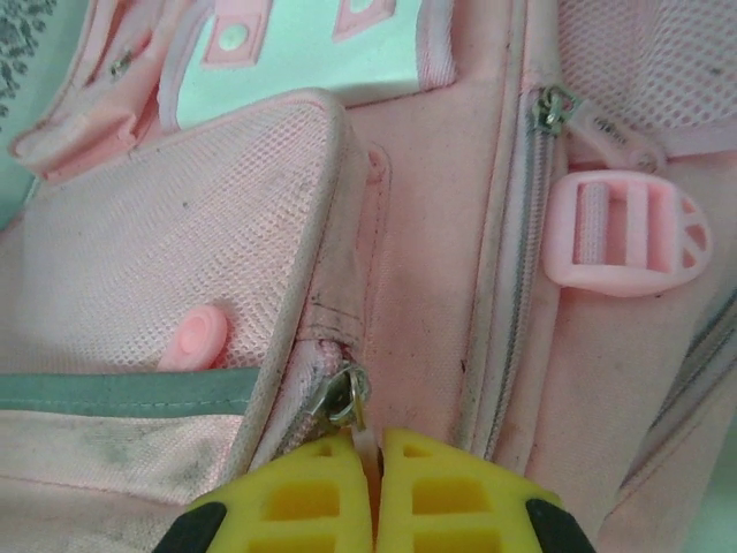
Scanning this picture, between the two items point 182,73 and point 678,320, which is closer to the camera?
point 678,320

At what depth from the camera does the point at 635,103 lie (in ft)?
0.440

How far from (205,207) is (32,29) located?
655 mm

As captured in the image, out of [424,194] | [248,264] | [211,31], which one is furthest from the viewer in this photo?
[211,31]

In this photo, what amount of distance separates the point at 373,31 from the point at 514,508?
148mm

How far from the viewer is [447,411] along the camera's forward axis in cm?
11.0

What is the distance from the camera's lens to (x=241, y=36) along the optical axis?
18.0 centimetres

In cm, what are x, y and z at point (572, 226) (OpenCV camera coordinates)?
(5.4, -1.5, 11.9)

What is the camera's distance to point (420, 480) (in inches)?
2.78

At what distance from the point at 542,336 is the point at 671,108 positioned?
77 mm

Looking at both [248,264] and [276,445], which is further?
[248,264]

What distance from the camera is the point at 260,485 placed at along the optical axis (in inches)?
2.68

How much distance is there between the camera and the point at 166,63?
193 millimetres

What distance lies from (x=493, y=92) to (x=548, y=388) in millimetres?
86

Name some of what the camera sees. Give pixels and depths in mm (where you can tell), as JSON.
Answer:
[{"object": "mesh pocket", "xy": [174, 242]}, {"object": "pink plastic buckle", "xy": [628, 230], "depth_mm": 118}]

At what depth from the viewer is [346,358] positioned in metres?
0.089

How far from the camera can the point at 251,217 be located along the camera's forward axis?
0.377 feet

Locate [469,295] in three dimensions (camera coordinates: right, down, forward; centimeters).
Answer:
(2.6, 0.4, 11.6)
